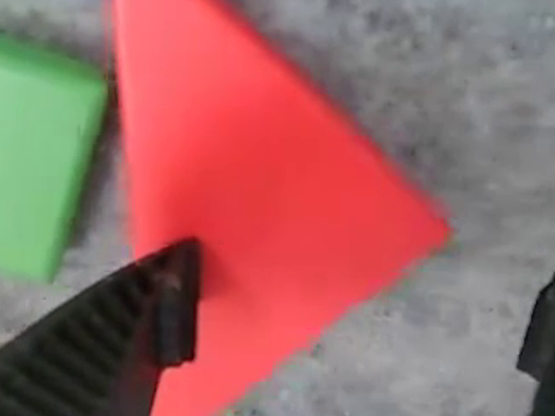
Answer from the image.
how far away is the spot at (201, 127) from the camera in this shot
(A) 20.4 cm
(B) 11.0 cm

(B)

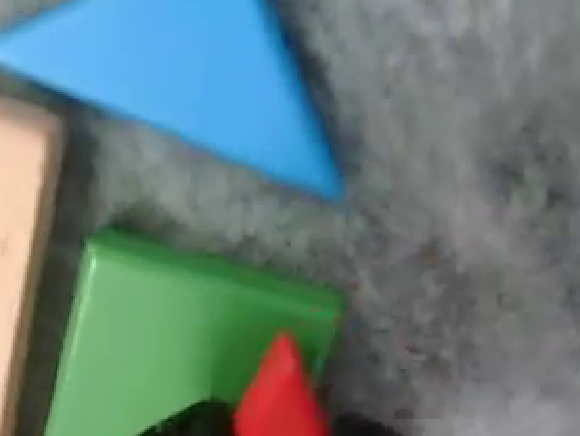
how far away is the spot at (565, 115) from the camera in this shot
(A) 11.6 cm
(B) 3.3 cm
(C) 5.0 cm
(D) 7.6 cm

(A)

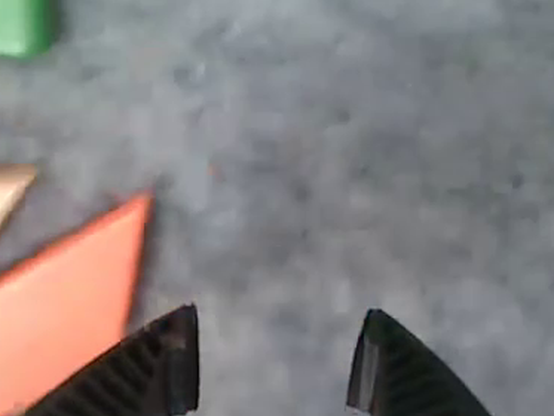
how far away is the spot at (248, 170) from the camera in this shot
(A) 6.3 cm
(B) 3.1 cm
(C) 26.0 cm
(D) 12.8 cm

(D)

